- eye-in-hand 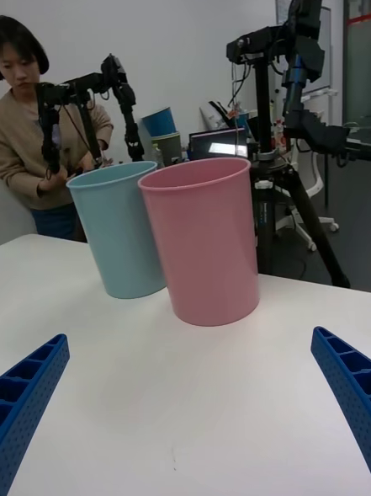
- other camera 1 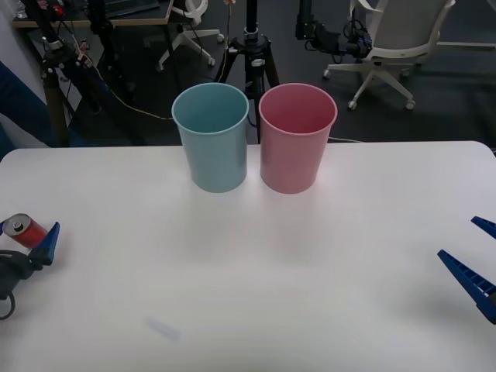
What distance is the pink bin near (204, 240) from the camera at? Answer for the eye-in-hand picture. 43.7 centimeters
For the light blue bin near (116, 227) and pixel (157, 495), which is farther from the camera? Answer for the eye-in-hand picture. The light blue bin near (116, 227)
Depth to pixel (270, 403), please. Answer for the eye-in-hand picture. 35.6 centimeters
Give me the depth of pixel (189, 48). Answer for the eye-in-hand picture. 242.4 centimeters
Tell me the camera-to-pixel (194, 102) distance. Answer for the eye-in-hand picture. 253.5 centimeters
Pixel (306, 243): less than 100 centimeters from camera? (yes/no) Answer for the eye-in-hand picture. No
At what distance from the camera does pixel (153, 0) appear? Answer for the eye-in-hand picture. 211.9 centimeters
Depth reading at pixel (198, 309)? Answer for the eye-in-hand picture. 48.9 centimeters
